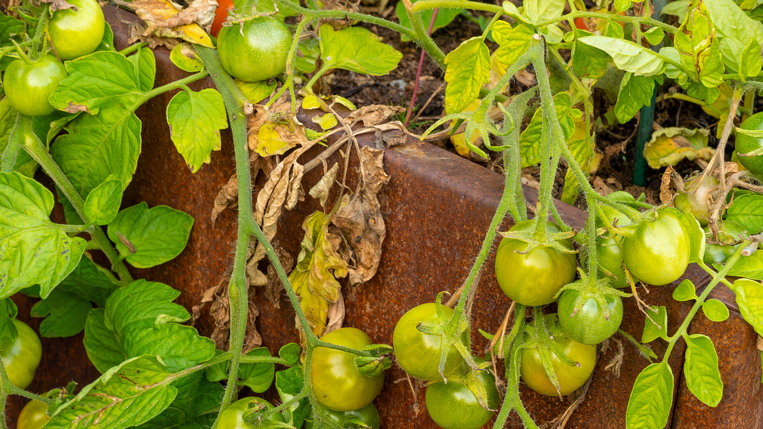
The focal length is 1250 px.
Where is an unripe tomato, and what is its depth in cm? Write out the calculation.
Position in the image: (533, 269)
Edge pixels: (494, 266), (576, 271)
Size in the image = sqrt((576 - 494)**2 + (271 - 266)**2) = 82 px
Real size ~ 3.5 cm
Depth = focal length * real size / size in the image = 1250 * 3.5 / 82 = 53.4 cm
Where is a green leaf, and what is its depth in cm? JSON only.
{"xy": [114, 402], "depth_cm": 66.2}
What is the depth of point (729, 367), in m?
0.543
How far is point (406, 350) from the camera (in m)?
0.567
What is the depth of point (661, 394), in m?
0.543
